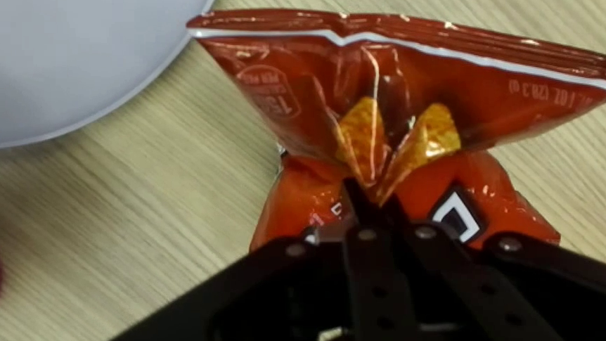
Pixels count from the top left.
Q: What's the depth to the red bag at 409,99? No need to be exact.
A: From where the picture was taken, the red bag at 409,99 is about 15cm away.
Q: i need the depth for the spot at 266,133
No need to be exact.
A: The spot at 266,133 has a depth from the camera of 25cm.
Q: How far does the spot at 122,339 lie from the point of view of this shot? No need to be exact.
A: The camera depth at the spot at 122,339 is 9cm.
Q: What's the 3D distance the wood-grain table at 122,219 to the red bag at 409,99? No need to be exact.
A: The distance separating the wood-grain table at 122,219 and the red bag at 409,99 is roughly 17cm.
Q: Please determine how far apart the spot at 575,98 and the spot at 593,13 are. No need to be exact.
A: The Euclidean distance from the spot at 575,98 to the spot at 593,13 measures 15cm.
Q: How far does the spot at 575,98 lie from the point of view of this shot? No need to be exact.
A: The spot at 575,98 is at a depth of 14cm.
